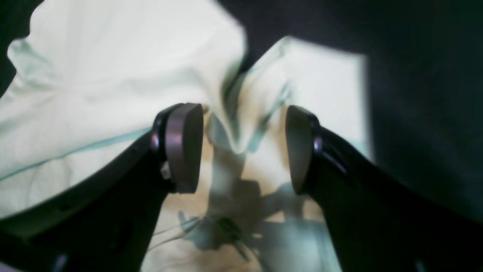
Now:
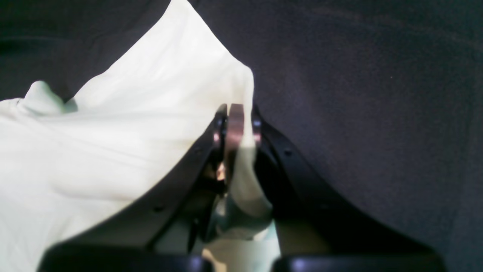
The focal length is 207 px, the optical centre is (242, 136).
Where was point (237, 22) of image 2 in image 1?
out of view
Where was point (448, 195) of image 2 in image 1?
out of view
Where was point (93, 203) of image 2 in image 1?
[84, 100]
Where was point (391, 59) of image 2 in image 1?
out of view
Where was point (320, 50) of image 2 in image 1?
out of view
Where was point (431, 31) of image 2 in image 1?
out of view
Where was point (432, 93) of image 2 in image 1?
out of view
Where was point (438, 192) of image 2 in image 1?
out of view
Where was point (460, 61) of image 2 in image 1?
out of view
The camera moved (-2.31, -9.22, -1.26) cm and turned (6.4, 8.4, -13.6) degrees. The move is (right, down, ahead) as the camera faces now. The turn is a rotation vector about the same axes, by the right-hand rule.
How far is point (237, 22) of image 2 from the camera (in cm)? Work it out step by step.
Match in image 1: out of view, so can't triangulate
Depth ≈ 19.2 cm
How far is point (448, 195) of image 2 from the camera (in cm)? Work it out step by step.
Match in image 1: out of view, so can't triangulate
Depth ≈ 15.7 cm
